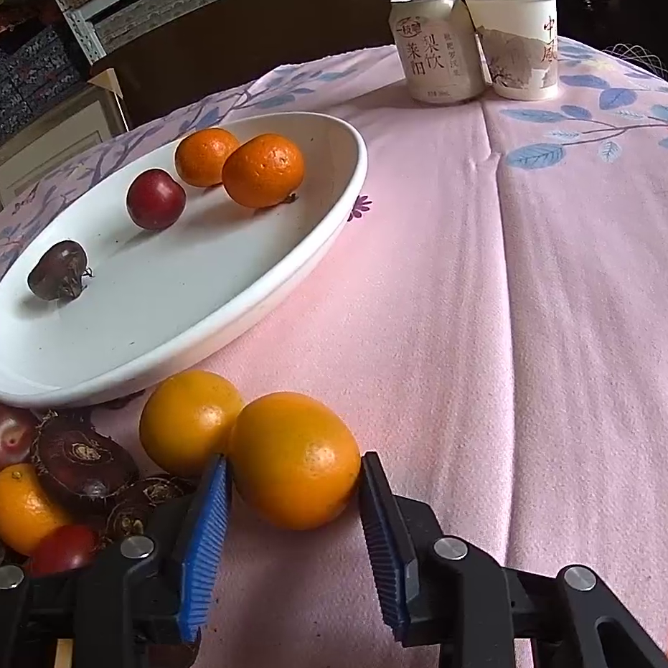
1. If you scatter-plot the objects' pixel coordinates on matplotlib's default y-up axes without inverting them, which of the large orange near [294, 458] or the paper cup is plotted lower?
The paper cup.
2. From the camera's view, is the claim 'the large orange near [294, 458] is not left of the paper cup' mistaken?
Yes.
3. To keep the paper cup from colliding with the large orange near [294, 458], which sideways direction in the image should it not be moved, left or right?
Left.
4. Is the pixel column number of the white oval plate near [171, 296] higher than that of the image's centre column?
No.
